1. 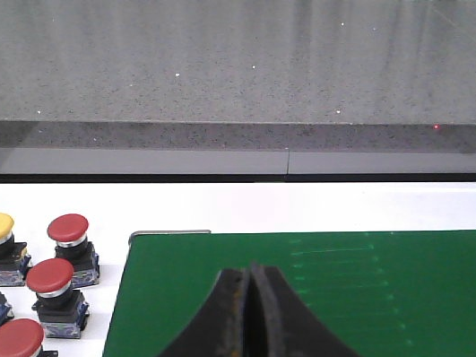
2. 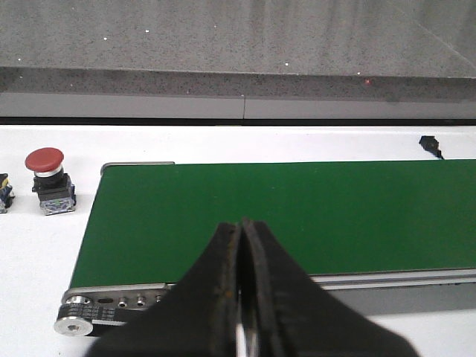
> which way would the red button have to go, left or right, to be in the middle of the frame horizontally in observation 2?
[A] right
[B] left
[A]
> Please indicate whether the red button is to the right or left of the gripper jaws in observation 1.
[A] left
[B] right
[A]
